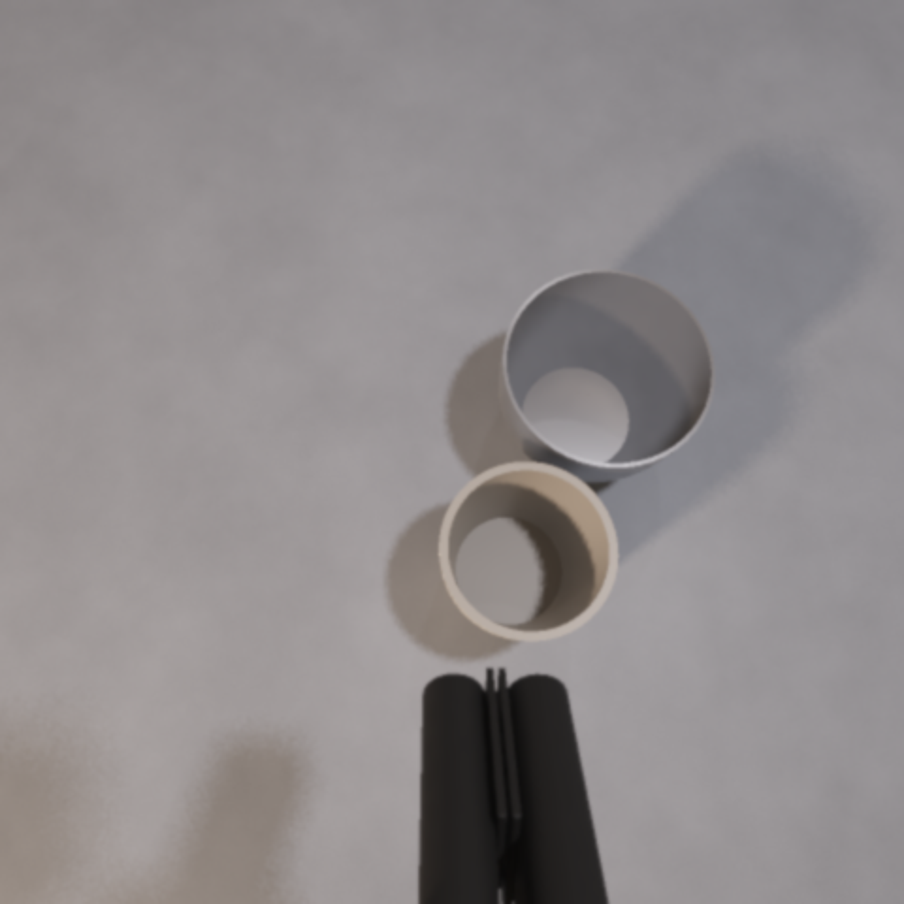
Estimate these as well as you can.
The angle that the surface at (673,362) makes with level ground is 82 deg.
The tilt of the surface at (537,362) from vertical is 26 deg.
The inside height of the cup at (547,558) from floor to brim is 2.2 inches.
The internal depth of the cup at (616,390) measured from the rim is 2.3 inches.
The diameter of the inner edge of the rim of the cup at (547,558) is 2.1 inches.
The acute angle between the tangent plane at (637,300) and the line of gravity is 3 deg.
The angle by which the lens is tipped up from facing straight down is 16 deg.
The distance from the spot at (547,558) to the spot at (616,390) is 3.1 inches.
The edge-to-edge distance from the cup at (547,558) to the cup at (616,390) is 0.2 inches.
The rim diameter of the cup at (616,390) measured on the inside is 2.8 inches.
